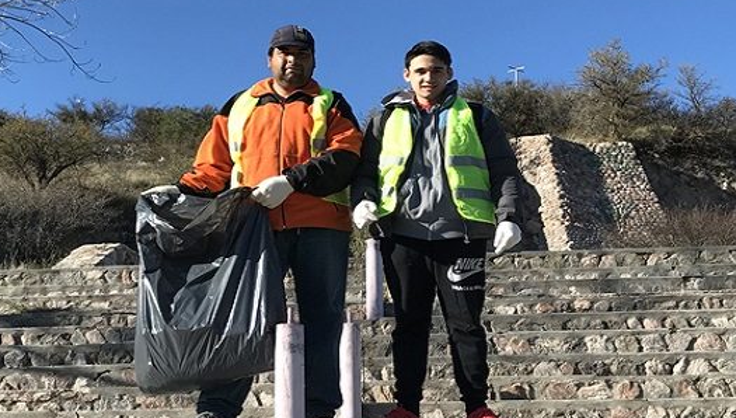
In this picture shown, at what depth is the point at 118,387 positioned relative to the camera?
5.25m

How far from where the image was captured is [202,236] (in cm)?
309

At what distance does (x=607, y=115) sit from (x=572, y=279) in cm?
1497

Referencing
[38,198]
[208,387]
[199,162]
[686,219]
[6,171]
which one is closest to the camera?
[208,387]

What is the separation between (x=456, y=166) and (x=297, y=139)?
0.63m

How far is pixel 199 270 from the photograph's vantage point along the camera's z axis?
3.06m

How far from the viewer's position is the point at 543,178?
730 inches

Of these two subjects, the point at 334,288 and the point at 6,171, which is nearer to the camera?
the point at 334,288

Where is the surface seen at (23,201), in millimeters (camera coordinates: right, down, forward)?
(-8038, -181, 19880)

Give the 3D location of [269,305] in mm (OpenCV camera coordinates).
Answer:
(-335, 328, 2928)

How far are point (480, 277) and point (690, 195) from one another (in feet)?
63.1

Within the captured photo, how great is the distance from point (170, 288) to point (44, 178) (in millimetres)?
23774

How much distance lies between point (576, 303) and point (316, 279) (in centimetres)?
398

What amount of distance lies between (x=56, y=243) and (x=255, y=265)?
1749 centimetres

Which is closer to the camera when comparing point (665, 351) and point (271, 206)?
point (271, 206)

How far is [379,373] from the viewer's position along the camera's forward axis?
5.40 meters

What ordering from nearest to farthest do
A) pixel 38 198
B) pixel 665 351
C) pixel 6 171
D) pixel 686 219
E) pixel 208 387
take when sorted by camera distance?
pixel 208 387 → pixel 665 351 → pixel 686 219 → pixel 38 198 → pixel 6 171

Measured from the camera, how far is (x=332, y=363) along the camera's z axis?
3.19 m

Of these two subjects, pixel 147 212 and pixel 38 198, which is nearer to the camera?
pixel 147 212

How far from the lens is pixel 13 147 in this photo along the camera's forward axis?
24967 millimetres

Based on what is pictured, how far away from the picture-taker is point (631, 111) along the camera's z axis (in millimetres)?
21936

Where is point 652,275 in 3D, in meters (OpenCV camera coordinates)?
(2.73, 0.64, 8.23)

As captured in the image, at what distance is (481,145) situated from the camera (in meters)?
3.44
